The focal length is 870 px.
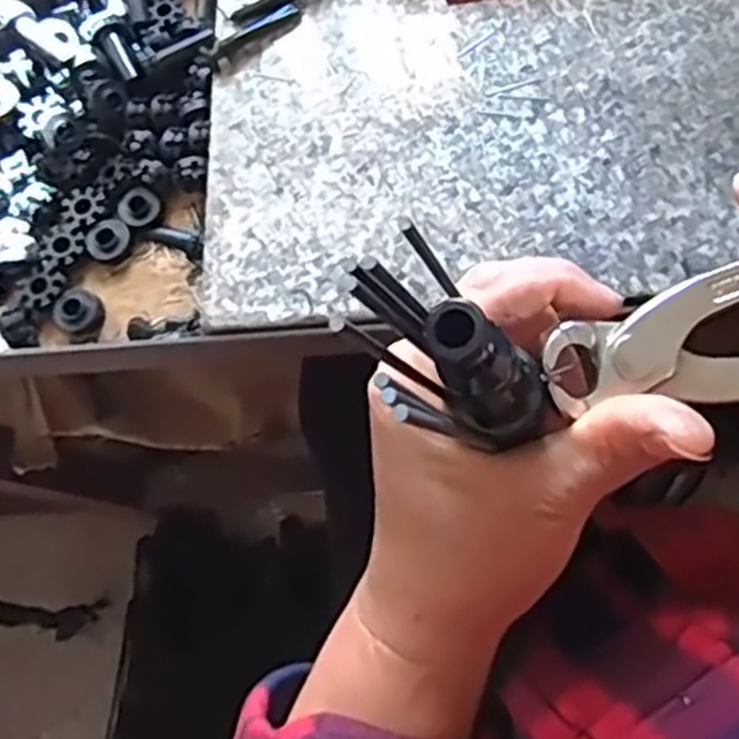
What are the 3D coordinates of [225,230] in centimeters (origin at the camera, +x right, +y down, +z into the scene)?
(-6.1, -6.3, 37.7)

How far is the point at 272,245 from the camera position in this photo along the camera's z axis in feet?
1.223

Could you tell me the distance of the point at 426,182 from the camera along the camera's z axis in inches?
14.62

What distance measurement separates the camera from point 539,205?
363 mm

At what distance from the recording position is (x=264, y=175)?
14.97 inches

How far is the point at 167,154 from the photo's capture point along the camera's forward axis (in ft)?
1.303

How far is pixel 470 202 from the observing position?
36.7 cm

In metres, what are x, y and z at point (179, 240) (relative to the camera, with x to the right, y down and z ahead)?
(-0.085, -0.062, 0.400)

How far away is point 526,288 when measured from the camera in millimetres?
240

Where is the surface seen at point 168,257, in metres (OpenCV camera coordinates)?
(-0.090, -0.055, 0.404)

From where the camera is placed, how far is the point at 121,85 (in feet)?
1.318

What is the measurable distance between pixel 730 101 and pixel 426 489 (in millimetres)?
240

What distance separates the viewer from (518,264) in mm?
244
